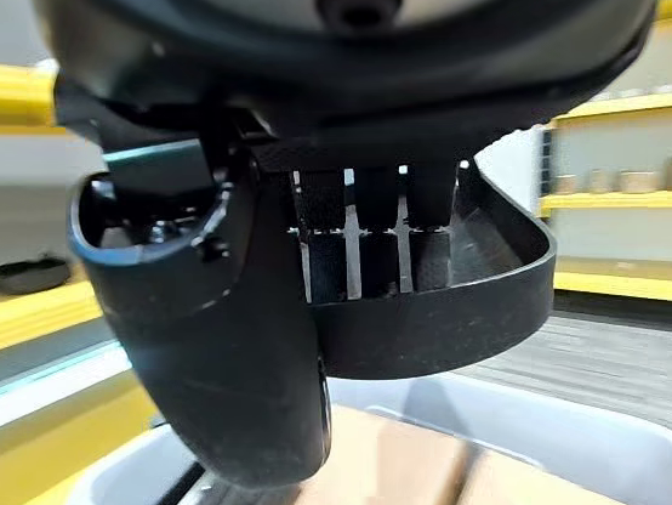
Find out if point x=113, y=128 is farther than 10 centimeters from the camera -> no
How far is point x=223, y=409 from me, looking through this camera, in centimeters? Just the number. -> 8.2
How far is point x=211, y=469 to point x=154, y=165, in centimeters? Just the number. -> 7.6
What's the distance between point x=223, y=409 and point x=297, y=254, in centimeters? Just the number. -> 3.8
what is distance of point x=211, y=469 to the camera
Answer in centimeters. Just the number. -> 9.2
At what distance from the camera does point x=221, y=318 appear, in centimeters? Just the number. -> 7.1
I'd like to know the distance between point x=113, y=128 and point x=221, y=318. Answer in centimeters. Just the number. -> 3.7
point x=103, y=28 vs point x=297, y=254, which is further away -> point x=297, y=254
